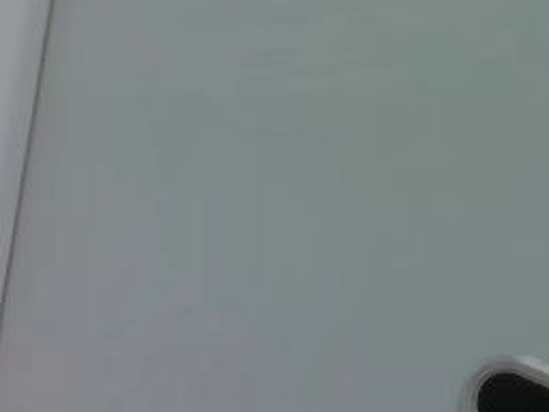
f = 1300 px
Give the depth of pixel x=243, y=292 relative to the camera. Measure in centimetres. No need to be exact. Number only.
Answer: 91
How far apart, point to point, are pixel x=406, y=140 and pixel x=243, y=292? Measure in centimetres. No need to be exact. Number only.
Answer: 15
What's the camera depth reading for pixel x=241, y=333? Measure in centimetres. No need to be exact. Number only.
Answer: 90
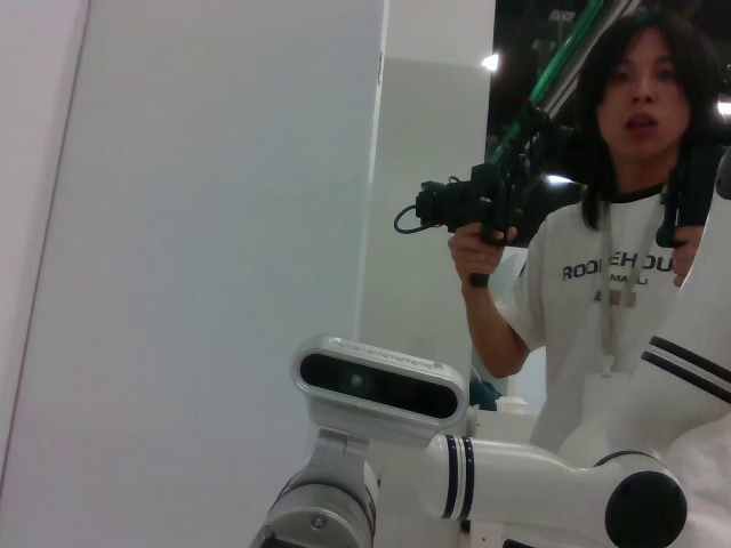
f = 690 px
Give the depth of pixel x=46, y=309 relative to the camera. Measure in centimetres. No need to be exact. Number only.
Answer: 85
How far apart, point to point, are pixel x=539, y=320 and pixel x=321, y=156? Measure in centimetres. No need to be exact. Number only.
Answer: 47
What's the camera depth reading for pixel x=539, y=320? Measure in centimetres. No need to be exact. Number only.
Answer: 112
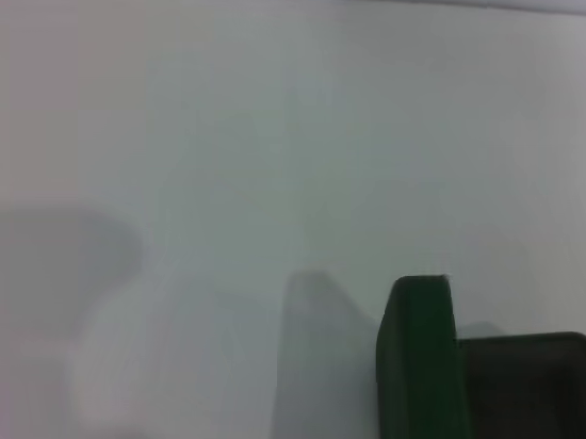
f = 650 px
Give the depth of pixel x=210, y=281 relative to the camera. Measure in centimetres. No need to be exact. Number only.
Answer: 26
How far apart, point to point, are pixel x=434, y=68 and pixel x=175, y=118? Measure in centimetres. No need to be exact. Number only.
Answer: 13
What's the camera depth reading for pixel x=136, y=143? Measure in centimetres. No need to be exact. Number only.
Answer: 28
